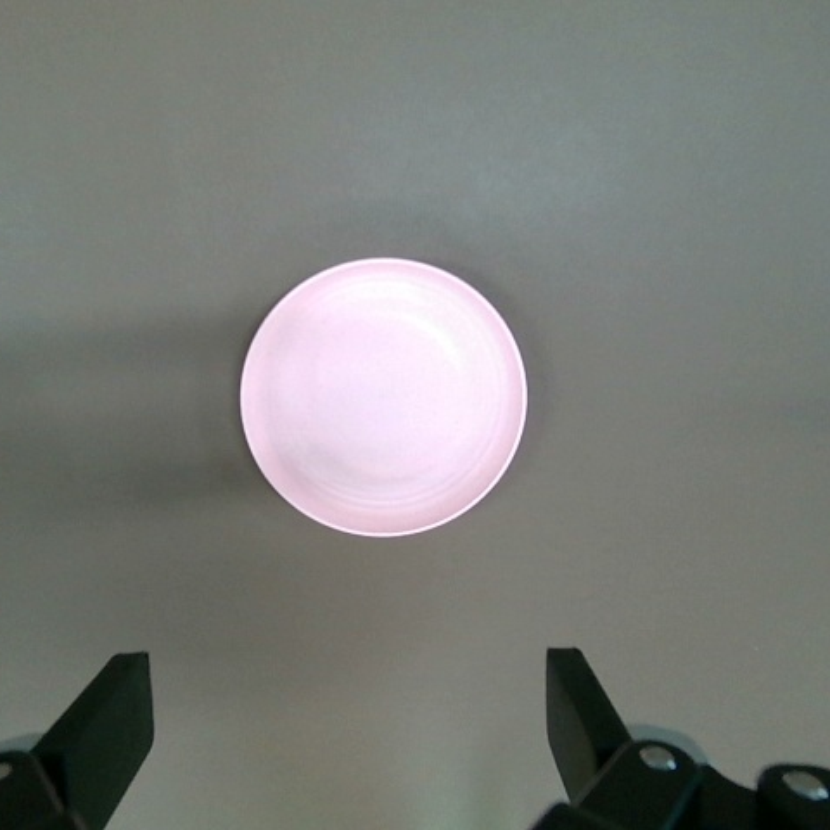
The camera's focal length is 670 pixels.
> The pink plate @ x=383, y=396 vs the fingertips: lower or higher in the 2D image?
Higher
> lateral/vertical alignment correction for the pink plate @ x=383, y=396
Right 0.006 meters; up 0.038 meters
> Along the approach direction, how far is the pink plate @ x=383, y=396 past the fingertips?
0.321 meters
